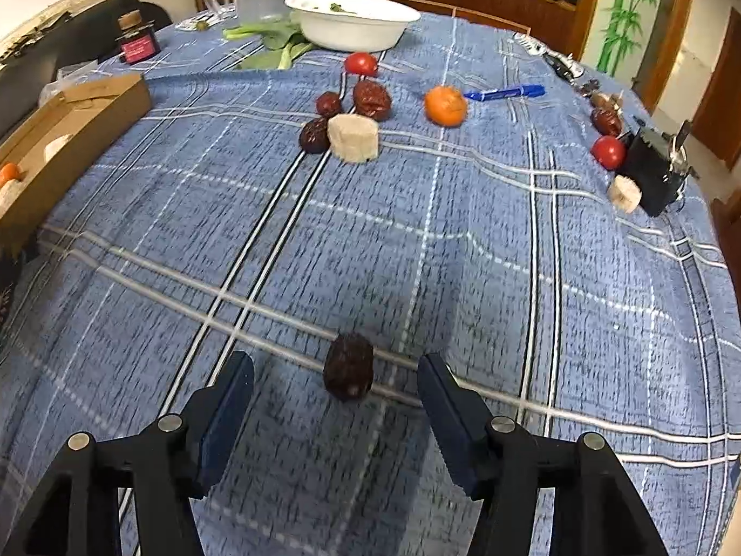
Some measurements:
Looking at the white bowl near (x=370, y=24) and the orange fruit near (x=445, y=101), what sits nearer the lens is the orange fruit.
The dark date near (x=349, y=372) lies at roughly 4.7 in from the camera.
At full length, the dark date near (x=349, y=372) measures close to 1.0 in.
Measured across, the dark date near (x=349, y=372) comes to 0.7 in.
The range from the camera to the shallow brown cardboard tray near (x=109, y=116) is 8.8 in.
